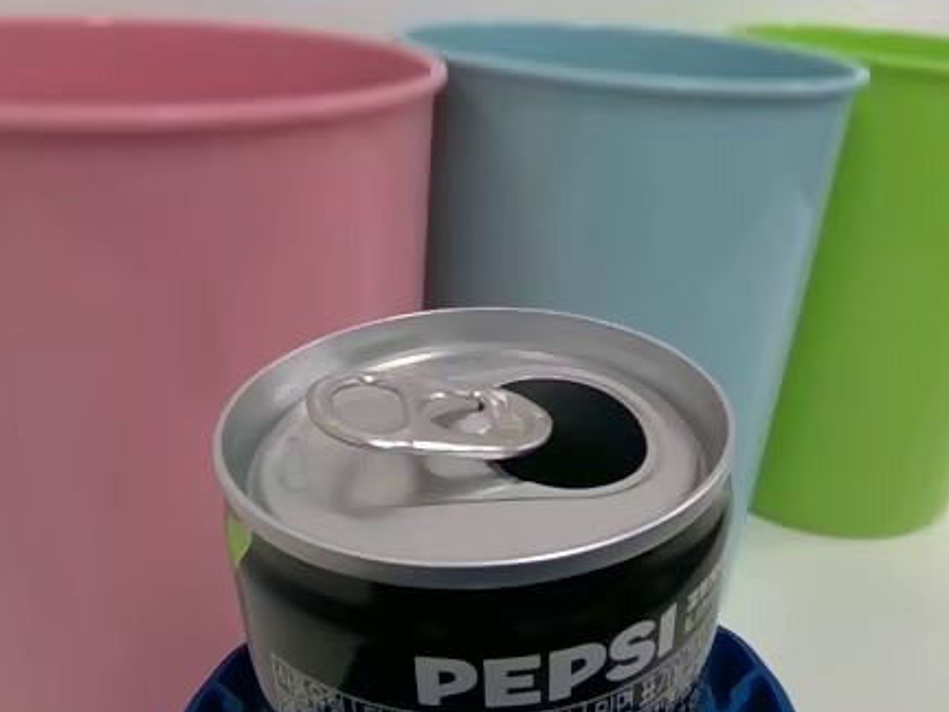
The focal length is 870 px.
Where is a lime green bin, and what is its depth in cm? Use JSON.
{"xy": [919, 273], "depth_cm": 36.4}
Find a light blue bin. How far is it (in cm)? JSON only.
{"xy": [704, 201], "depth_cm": 25.4}
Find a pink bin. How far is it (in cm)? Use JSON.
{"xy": [132, 234], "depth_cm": 17.1}
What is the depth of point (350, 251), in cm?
20.3
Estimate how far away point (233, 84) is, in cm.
29.6
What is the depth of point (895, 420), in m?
0.397
